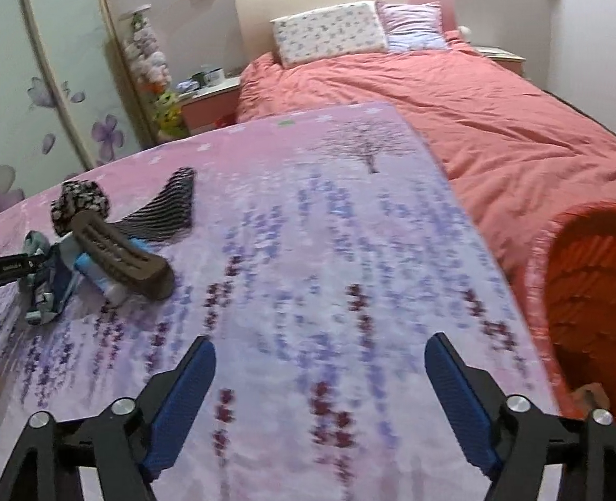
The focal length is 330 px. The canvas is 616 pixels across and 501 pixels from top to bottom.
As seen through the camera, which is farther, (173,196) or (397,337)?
(173,196)

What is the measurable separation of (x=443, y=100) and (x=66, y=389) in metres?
1.32

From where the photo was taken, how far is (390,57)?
1.60 metres

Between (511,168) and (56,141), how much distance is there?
1.82 m

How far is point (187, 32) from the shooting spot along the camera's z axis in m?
1.72

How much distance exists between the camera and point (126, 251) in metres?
0.21

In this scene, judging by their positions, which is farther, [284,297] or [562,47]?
[562,47]

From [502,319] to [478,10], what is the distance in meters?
2.67

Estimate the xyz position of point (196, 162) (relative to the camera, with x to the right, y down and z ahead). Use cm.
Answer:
(-13.6, -10.6, 36.9)

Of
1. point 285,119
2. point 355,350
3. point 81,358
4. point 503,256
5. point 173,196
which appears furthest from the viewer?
point 503,256

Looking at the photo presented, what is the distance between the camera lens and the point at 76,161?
4.321 feet

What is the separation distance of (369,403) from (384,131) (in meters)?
0.29

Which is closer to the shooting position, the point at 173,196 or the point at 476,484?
the point at 476,484

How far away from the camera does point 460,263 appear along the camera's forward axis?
0.641ft

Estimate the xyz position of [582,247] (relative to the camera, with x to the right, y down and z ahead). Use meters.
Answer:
(0.271, -0.004, 0.238)

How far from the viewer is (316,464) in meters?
0.13

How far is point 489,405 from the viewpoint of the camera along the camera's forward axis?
0.224 ft

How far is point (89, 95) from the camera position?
138.1 cm

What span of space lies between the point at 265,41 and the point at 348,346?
83.96 inches

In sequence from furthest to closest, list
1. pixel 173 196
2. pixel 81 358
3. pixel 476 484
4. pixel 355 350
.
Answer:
1. pixel 173 196
2. pixel 81 358
3. pixel 355 350
4. pixel 476 484

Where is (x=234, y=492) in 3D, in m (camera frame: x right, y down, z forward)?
(-0.037, 0.115, 0.121)

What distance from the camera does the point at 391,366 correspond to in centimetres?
15.7

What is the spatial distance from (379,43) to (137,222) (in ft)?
6.36
